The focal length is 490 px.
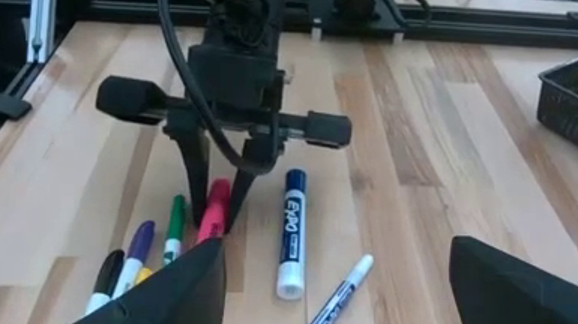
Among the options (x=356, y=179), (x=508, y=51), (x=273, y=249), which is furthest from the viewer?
(x=508, y=51)

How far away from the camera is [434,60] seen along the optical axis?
2.009 feet

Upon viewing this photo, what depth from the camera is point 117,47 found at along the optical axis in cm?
58.0

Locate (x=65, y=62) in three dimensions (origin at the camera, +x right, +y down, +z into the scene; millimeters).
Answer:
(-249, -111, 544)

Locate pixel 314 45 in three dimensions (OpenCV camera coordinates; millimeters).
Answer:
(32, -147, 618)

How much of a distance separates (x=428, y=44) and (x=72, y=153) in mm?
458

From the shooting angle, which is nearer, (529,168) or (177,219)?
(177,219)

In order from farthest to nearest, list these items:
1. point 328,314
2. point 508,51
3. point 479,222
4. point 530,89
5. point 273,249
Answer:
point 508,51 > point 530,89 > point 479,222 > point 273,249 > point 328,314

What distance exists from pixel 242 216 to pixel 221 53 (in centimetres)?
13.8

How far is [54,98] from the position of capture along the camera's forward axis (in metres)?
0.489

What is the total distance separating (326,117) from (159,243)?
15.3 centimetres

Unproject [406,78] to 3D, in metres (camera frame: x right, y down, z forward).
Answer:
(0.137, -0.097, 0.571)

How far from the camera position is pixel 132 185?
0.403 metres

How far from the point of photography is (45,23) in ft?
1.790

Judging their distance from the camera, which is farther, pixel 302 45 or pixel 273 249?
pixel 302 45

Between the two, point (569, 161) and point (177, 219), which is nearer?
point (177, 219)

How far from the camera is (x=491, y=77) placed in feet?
1.932

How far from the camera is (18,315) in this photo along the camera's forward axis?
0.306m

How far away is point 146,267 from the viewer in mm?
339

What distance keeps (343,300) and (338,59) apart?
13.73 inches

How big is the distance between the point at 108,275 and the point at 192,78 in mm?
142

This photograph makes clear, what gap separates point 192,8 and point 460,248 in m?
0.602

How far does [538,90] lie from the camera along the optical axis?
57.4cm
